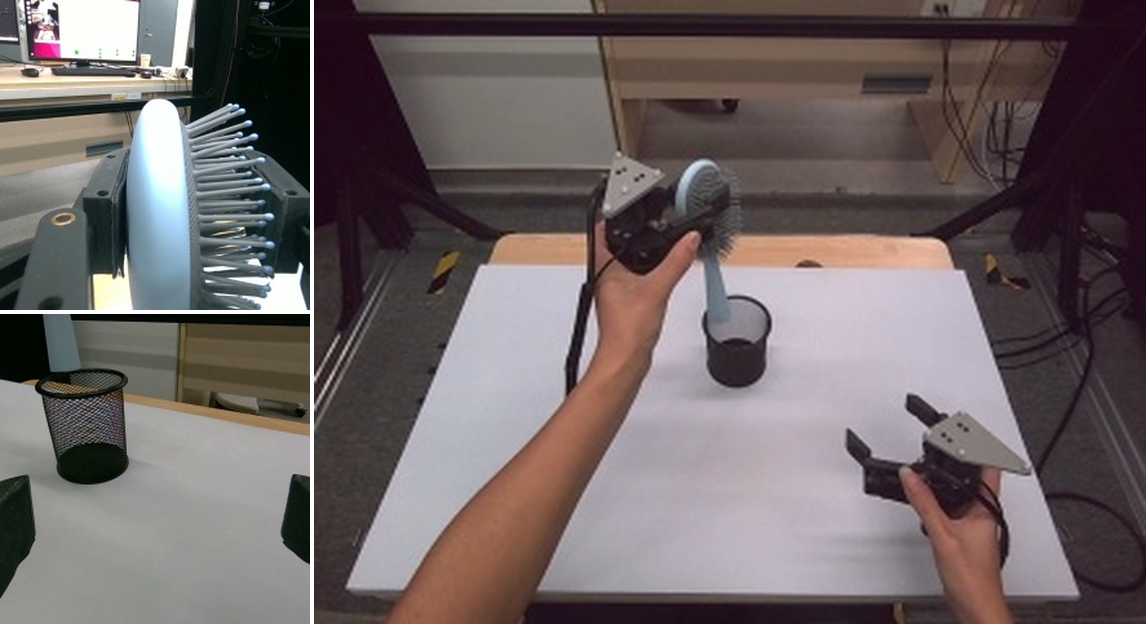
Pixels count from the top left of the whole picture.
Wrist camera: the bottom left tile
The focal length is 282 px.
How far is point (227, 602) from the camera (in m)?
0.181
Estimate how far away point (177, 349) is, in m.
1.431
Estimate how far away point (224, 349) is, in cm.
133.8
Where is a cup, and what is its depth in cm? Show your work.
Pixel: (84, 424)
Opposite edges: (48, 427), (125, 426)
Apparent size = sqrt((125 - 48)**2 + (427 - 426)**2) = 77 px
Real size ~ 7.6 cm
Distance from the camera = focal length * real size / apparent size = 282 * 7.6 / 77 = 27.8 cm
